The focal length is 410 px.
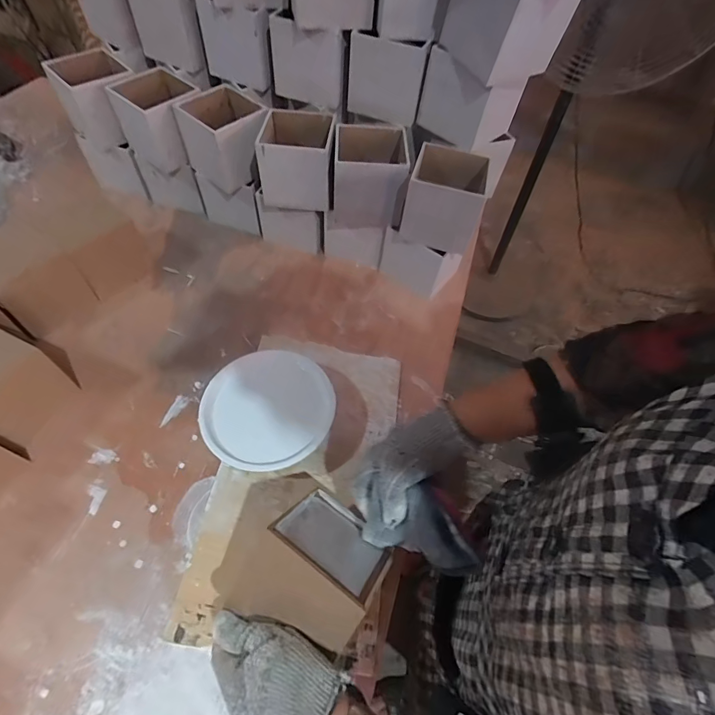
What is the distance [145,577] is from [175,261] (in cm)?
52.5

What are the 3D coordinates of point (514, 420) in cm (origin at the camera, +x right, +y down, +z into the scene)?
(14.7, 5.9, 38.3)

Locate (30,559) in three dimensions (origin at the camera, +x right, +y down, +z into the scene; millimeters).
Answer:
(-382, 236, 481)

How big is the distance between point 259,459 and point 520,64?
2.016 feet

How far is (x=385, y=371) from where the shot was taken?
642 mm

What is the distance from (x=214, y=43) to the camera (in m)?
0.689

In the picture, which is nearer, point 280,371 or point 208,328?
point 280,371

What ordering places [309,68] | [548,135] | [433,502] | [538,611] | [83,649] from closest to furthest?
1. [538,611]
2. [433,502]
3. [83,649]
4. [309,68]
5. [548,135]

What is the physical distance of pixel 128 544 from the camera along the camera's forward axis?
49.7 cm

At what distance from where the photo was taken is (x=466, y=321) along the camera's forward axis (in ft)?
5.029

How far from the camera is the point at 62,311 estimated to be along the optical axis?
0.641m

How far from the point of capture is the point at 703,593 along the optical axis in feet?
0.511

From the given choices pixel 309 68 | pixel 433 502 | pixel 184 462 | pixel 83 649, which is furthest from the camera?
pixel 309 68

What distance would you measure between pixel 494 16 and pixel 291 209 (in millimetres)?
389

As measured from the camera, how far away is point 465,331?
1.498m

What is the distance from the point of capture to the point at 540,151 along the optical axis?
1328 millimetres

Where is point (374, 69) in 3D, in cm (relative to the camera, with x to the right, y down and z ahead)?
(2.6, -43.2, 60.5)

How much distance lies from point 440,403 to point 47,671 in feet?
1.607

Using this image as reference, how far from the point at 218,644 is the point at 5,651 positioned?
10.44 inches

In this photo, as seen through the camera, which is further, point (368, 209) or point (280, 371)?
point (368, 209)

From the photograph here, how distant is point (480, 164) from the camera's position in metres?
0.622

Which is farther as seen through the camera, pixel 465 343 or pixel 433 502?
pixel 465 343

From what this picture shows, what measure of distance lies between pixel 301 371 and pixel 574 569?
0.421m
